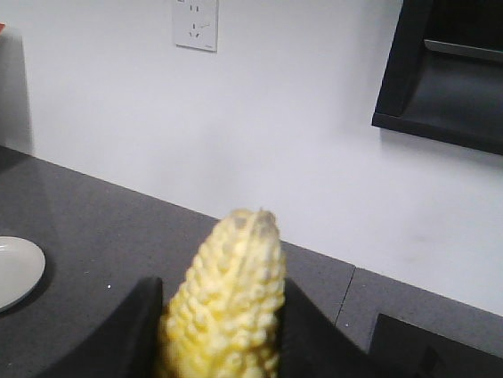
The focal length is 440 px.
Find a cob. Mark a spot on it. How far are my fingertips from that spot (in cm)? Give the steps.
Where the fingertips would meet: pixel (219, 310), depth ≈ 12.0 cm
Cob: pixel (214, 376), depth ≈ 8.3 cm
Forward = object depth - fingertip depth = 8.3 - 12.0 = -3.7 cm
Right of the fingertips ≈ -0.1 cm
Down from the fingertips ≈ 0.3 cm
Total distance = √(forward² + right² + down²) = √((-3.7)² + (-0.1)² + 0.3²) = 3.7 cm
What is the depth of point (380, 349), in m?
0.70
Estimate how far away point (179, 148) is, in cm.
93.7
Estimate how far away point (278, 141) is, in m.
0.82
